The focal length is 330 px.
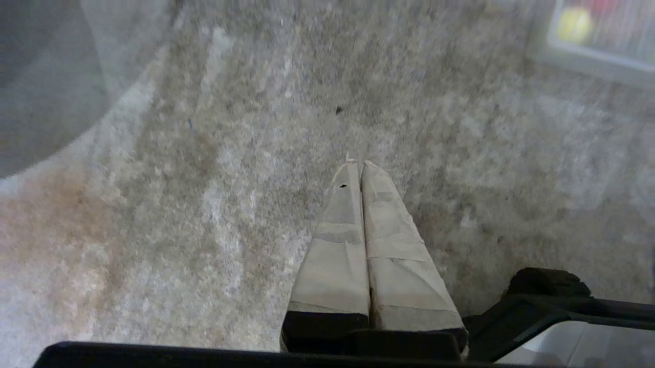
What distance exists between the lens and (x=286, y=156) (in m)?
0.560

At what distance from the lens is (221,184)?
22.12 inches

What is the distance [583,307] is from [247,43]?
0.585 m

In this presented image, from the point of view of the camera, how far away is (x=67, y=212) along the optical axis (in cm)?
56.9

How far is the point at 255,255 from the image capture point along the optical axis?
0.566 meters

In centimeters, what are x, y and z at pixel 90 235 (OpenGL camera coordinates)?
(-40.7, -8.0, -56.9)

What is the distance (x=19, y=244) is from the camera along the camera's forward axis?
1.880 ft

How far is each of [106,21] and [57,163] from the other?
254 millimetres

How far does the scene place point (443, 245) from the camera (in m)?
0.565

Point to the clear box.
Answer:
(588, 59)

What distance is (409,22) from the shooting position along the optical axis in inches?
21.65

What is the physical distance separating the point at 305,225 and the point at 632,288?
571mm

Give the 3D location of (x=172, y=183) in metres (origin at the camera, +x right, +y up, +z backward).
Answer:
(-0.263, 0.010, -0.563)

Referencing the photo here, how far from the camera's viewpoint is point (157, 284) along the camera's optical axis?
570 millimetres

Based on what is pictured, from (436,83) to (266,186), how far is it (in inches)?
13.13
